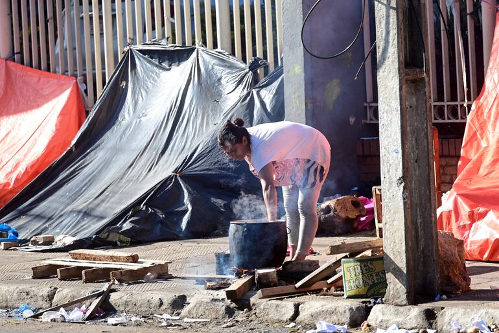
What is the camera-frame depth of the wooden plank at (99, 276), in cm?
1251.2
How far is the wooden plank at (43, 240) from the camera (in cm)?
1740.4
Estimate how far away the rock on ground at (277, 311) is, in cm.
1017.7
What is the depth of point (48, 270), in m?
13.27
